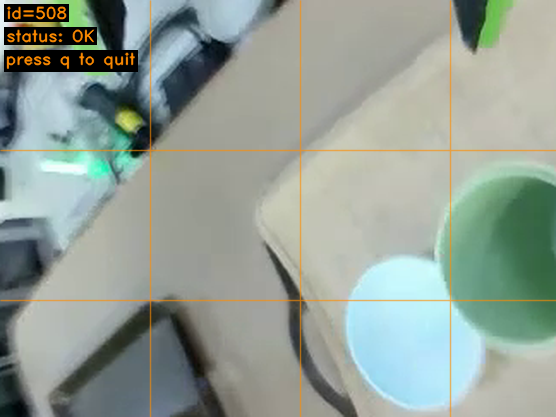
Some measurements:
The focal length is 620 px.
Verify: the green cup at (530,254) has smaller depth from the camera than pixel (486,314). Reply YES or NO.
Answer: NO
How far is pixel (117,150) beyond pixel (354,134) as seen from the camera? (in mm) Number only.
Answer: 505
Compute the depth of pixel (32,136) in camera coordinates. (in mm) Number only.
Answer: 1090
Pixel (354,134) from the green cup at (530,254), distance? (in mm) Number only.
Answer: 195
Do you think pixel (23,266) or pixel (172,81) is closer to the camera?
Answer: pixel (172,81)
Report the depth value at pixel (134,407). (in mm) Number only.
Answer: 785
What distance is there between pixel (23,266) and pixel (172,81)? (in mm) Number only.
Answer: 2332
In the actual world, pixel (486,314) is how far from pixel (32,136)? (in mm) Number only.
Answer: 991
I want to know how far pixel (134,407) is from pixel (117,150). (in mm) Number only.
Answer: 437
